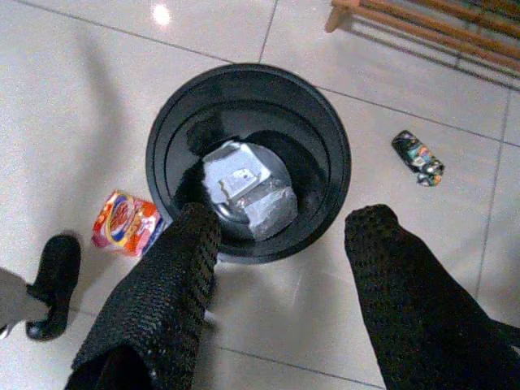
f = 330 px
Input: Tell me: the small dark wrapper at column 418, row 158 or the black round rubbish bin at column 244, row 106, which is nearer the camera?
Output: The black round rubbish bin.
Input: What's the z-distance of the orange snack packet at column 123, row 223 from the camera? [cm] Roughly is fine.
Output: 59 cm.
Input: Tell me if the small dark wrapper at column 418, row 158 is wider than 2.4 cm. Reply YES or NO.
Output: YES.
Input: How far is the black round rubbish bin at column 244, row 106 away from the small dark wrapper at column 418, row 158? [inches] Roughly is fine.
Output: 15 in.
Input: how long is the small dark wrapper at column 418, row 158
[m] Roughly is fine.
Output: 0.13 m.
